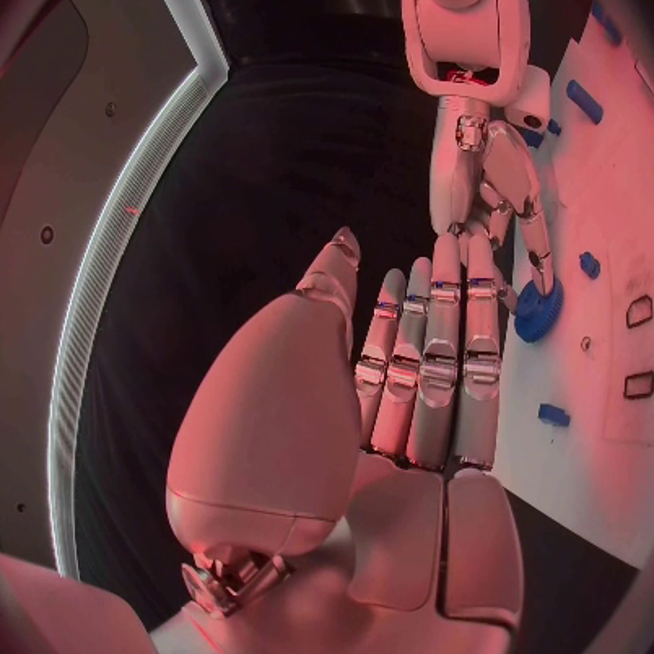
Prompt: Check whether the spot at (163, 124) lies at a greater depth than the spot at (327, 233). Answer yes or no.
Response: Yes

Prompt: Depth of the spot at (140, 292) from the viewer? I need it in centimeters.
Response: Approx. 74.5 cm

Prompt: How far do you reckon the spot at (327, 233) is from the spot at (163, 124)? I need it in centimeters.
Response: Approx. 114.2 cm

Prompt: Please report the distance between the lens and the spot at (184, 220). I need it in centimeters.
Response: Approx. 78.6 cm

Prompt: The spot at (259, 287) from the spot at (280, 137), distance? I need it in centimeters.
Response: Approx. 57.0 cm

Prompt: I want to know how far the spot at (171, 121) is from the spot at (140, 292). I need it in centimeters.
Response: Approx. 83.4 cm

